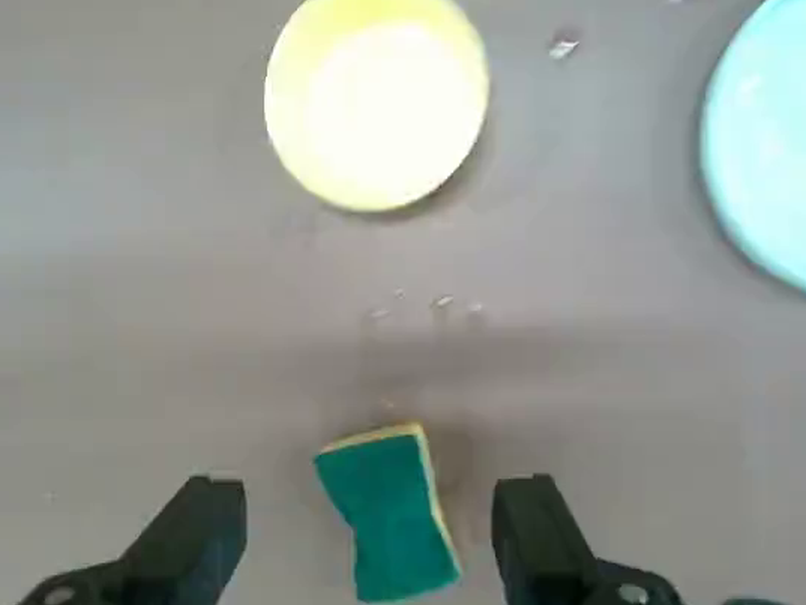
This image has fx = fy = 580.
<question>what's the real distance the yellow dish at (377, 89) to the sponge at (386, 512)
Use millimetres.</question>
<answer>approximately 258 millimetres</answer>
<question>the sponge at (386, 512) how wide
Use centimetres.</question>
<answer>approximately 5.8 centimetres</answer>
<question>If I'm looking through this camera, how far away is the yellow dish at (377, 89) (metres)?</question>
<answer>approximately 0.346 metres</answer>
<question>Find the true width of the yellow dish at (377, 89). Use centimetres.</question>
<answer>approximately 12.4 centimetres</answer>
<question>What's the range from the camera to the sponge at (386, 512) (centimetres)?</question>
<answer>approximately 35.8 centimetres</answer>
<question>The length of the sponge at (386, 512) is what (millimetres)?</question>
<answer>approximately 108 millimetres</answer>
